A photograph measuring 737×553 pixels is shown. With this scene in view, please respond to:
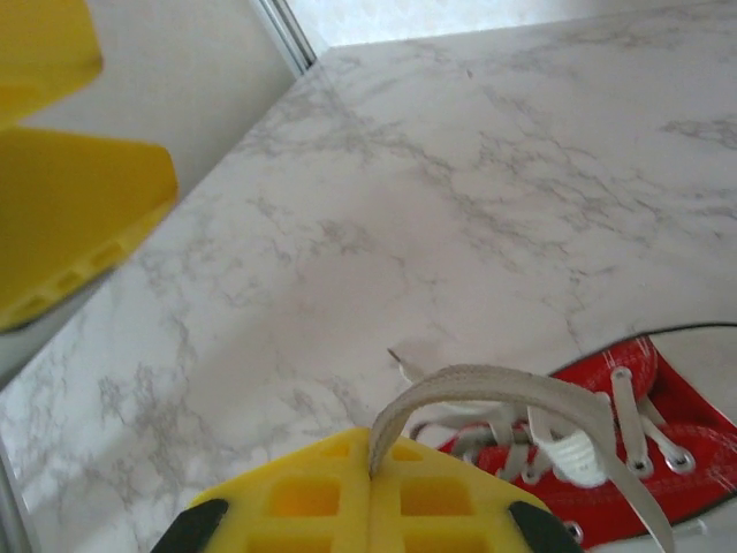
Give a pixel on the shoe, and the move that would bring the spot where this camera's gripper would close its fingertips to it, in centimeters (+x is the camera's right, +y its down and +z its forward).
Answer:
(662,455), offset (12.5, 3.9, 9.8)

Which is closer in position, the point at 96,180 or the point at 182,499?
the point at 96,180

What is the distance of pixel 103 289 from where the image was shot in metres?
0.60

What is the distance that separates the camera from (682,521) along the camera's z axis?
0.18 m

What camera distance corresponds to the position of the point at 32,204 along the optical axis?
0.11 m

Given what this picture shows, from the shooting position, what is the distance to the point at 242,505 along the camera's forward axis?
0.209ft

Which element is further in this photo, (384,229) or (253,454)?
(384,229)

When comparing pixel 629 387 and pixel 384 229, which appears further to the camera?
pixel 384 229

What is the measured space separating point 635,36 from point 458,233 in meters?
0.27

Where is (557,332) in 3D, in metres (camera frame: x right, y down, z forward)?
(0.121, 0.033, 0.287)

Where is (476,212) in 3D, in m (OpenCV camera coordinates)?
(0.091, -0.057, 0.381)

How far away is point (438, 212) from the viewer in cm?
40.1

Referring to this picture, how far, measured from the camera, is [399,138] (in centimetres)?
49.9

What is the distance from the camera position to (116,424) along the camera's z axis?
0.42 m

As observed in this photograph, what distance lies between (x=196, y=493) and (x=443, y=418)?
0.20 m

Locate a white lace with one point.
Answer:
[518,386]

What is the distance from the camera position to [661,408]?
0.670ft

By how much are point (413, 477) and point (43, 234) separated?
0.11m

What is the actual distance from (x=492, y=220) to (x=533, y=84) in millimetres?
182
